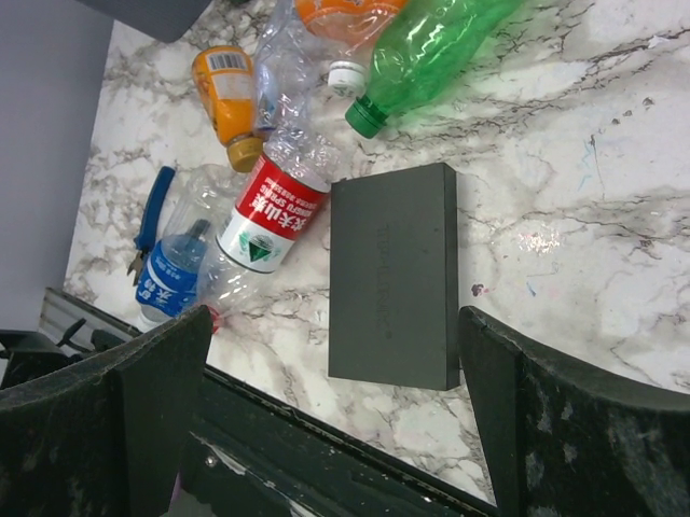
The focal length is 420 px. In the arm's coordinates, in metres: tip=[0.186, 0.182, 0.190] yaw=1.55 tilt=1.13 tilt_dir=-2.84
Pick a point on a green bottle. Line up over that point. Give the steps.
Green bottle: at (429, 42)
Where the gripper would land: (485, 322)
Error right in the image ≈ -0.008 m
Error up in the image ≈ 0.188 m
Image right, in the arm's axes = (cos(yaw), sin(yaw)) = (cos(1.55), sin(1.55)) = (0.021, 1.000)
Image up, in the arm's axes = (-sin(yaw), cos(yaw)) = (-1.000, 0.021)
Move = error right · image right + error up · image up = -0.008 · (0.021, 1.000) + 0.188 · (-1.000, 0.021) = (-0.188, -0.004) m
Target = tip + move = (0.186, 0.182) + (-0.188, -0.004) = (-0.002, 0.178) m
Distance to move = √((-0.188)² + (-0.004)²) = 0.188 m
Lined up before the move (within 0.02 m)? 0.188 ≥ 0.02, so no
